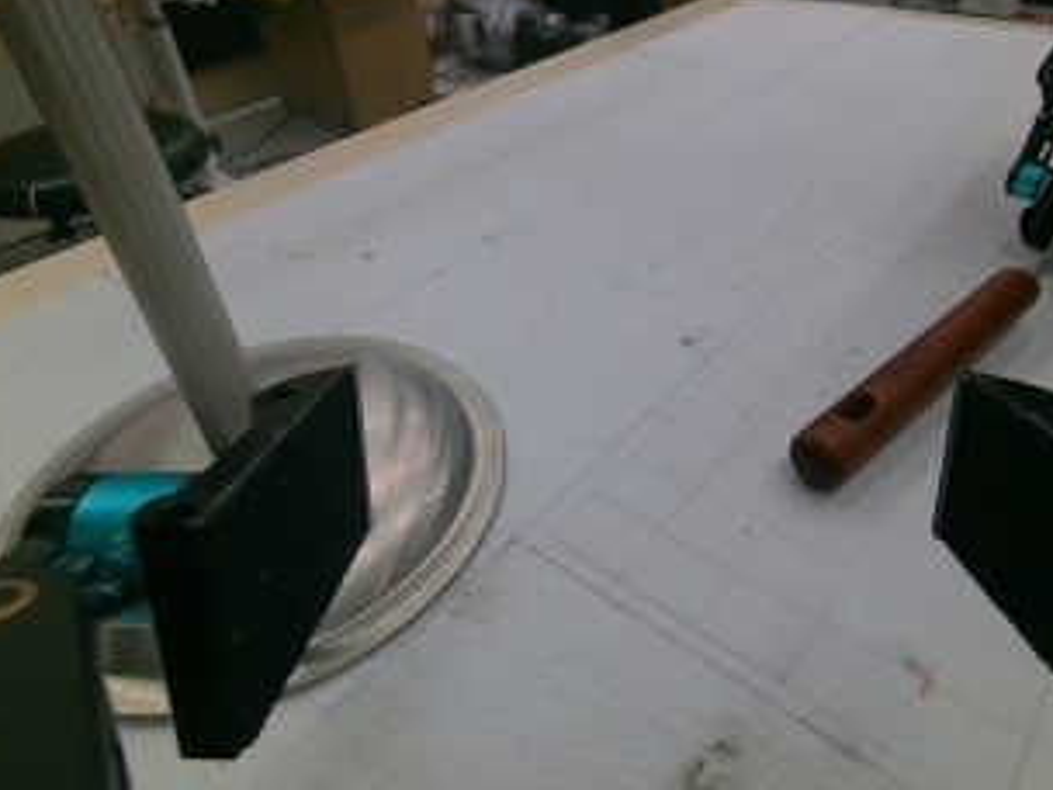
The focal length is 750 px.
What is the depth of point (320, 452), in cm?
9.1
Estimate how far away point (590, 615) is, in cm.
19.0
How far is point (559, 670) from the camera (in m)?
0.179
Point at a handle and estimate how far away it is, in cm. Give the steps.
Pixel: (923, 375)
Edges: (898, 354), (935, 395)
Apparent span = sqrt((935 - 898)^2 + (395 - 354)^2) = 55 px
Physical span ≈ 1.7 cm
Depth = focal length * physical span / apparent span = 750 * 1.7 / 55 = 23.2 cm
